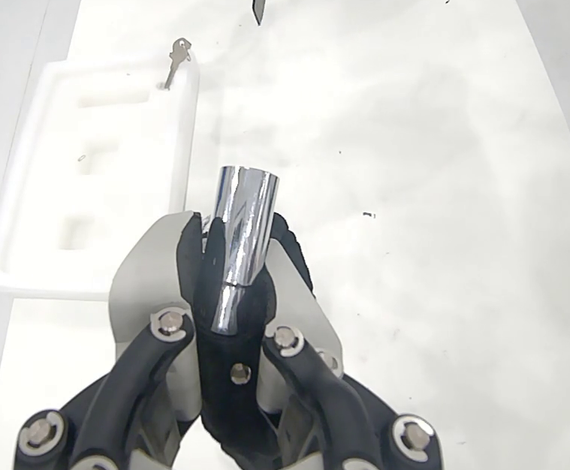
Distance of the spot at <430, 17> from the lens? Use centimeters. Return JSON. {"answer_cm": 46}
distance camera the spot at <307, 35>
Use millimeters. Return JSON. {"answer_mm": 467}
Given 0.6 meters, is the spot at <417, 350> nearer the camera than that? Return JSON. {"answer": true}
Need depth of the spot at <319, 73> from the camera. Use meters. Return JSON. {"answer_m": 0.44}
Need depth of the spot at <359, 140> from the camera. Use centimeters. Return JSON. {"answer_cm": 41}
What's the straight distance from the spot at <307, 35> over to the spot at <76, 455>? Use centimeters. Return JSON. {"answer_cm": 51}
